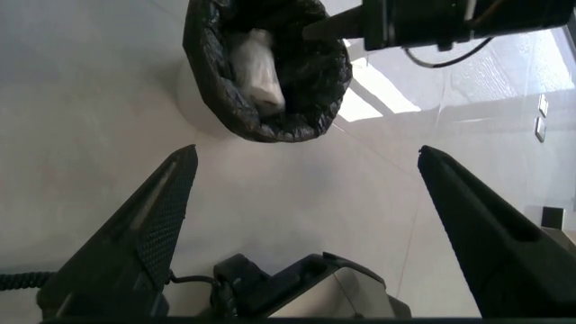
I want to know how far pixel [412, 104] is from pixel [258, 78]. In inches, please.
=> 28.5
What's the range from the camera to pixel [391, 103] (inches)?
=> 38.5
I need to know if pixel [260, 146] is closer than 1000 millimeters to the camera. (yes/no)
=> yes
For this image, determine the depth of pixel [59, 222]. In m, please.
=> 0.522
